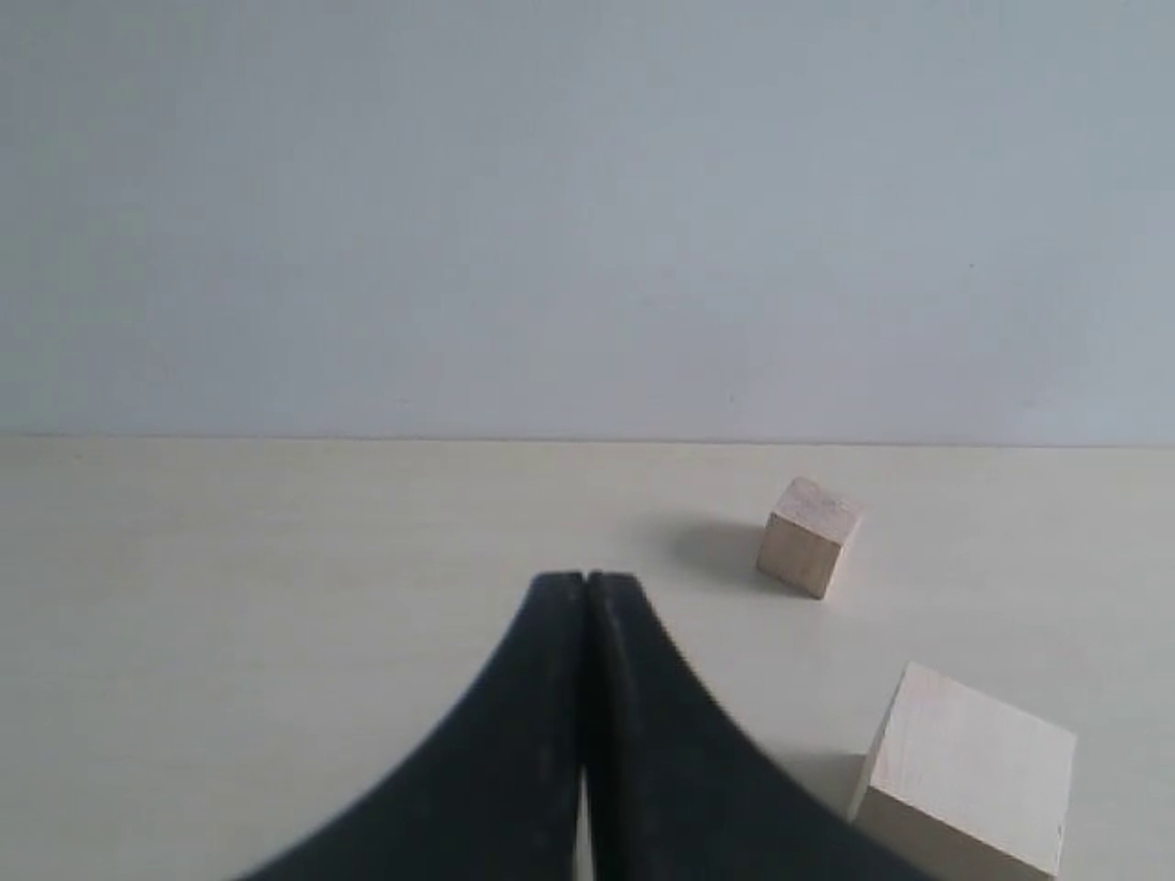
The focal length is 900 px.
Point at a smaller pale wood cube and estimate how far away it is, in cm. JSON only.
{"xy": [814, 522], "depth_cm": 58.3}
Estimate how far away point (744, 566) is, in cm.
61.7
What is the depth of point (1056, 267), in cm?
66.4
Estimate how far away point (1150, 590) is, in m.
0.637
